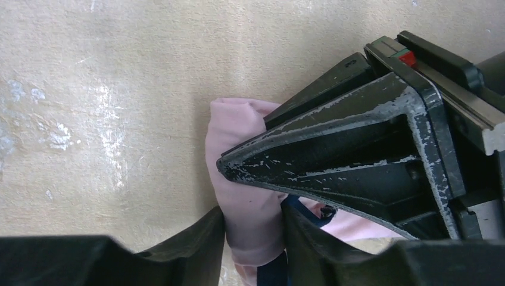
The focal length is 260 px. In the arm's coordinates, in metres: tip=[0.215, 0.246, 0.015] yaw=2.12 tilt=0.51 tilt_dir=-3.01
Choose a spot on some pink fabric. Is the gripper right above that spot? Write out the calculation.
Pink fabric: pixel (249, 204)
Where the gripper would land: (253, 209)
Gap right in the image: about -0.006 m
Gap up in the image: about 0.014 m
Image right, in the arm's axes = (cos(yaw), sin(yaw)) = (cos(2.12), sin(2.12)) = (-0.522, 0.853)
Image up, in the arm's axes = (-sin(yaw), cos(yaw)) = (-0.853, -0.522)
Move = gap right * image right + gap up * image up = -0.006 * (-0.522, 0.853) + 0.014 * (-0.853, -0.522) = (-0.009, -0.012) m
Goal = tip + move = (0.215, 0.246) + (-0.009, -0.012) = (0.206, 0.234) m
Distance to move = sqrt((-0.009)^2 + (-0.012)^2) = 0.015 m
Lined up (within 0.02 m)? 0.015 < 0.02, so yes
